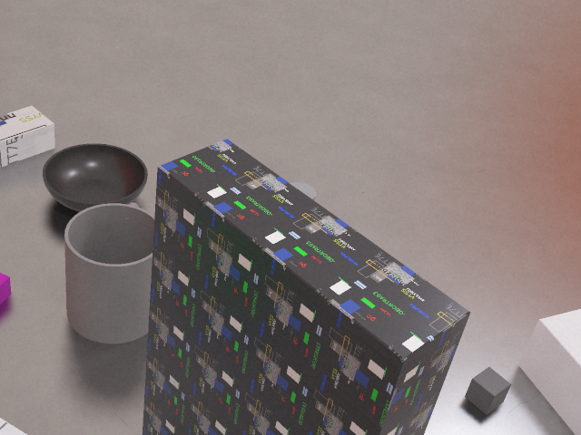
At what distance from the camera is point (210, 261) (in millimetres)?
525

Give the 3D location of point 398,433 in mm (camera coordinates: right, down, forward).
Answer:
(62, 124, 491)

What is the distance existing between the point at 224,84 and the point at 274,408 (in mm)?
720

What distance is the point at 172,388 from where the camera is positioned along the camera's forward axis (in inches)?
24.57

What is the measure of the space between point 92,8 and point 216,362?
888mm

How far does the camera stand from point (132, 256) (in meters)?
0.827

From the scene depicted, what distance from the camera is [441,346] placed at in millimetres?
461

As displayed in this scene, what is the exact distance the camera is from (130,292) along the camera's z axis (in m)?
0.749

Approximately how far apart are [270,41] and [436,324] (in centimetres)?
91.7

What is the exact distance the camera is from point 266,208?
1.673 feet

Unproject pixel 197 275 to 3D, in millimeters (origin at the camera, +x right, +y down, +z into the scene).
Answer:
(-59, 36, 542)

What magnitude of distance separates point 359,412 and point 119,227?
401 mm

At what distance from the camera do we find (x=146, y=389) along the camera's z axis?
655 mm

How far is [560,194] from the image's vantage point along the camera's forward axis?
3.558ft

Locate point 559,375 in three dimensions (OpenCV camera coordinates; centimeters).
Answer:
(24.4, 14.4, 78.4)

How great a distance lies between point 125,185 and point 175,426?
0.386 metres

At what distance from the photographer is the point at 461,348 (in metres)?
0.844

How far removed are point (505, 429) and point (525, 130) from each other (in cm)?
54.6
